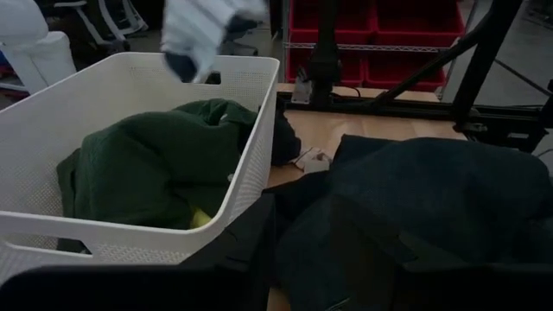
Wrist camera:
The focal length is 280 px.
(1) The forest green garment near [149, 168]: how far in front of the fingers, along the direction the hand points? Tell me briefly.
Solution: Roughly 20.3 cm.
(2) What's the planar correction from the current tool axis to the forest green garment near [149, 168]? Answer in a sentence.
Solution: Move the gripper 16.1 cm to the left and 6.7 cm down.
